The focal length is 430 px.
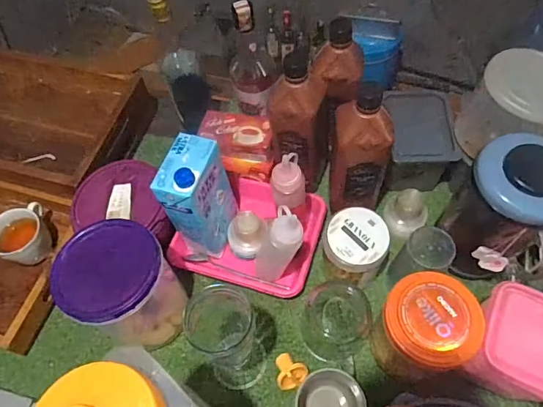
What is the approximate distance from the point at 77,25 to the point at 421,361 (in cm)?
251.9

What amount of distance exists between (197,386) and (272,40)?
5.686ft

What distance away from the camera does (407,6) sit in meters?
1.732

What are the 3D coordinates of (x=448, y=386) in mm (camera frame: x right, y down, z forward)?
(236, 244, 570)

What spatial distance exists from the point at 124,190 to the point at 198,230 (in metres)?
0.138

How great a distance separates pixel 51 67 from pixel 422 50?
1491mm

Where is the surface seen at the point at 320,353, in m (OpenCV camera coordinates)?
(0.070, 0.214, 0.608)

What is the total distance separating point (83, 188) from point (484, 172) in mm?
563

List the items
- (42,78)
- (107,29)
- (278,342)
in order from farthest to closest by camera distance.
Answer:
(107,29) → (42,78) → (278,342)

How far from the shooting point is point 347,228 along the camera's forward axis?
23.14 inches

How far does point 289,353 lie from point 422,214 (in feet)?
0.961

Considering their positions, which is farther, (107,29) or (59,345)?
(107,29)

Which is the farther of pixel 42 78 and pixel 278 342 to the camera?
pixel 42 78

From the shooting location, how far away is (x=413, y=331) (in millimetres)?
478

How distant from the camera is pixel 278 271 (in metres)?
0.668

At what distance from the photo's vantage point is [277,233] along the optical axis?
549mm

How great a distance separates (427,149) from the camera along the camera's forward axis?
702 millimetres

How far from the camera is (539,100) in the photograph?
542mm

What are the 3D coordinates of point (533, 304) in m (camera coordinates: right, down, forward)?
(0.307, 0.118, 0.501)

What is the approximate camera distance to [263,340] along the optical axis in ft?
2.062

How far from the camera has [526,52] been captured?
1.793 feet

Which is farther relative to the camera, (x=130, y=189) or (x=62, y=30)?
(x=62, y=30)

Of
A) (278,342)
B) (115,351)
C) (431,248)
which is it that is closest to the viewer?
(115,351)
